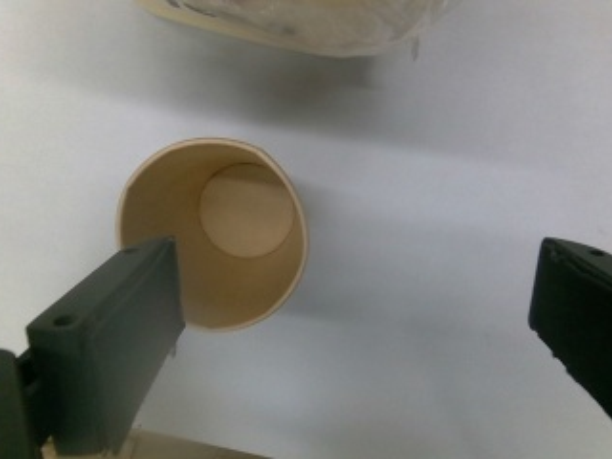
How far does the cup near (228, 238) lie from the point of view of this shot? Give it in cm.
23.4 cm
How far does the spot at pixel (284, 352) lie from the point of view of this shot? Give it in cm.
24.7 cm
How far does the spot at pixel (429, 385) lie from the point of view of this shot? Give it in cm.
24.7 cm
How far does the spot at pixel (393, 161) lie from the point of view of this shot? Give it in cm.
22.7 cm
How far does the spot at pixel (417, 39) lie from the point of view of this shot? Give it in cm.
21.6 cm
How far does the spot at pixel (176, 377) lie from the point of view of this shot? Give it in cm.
25.3 cm
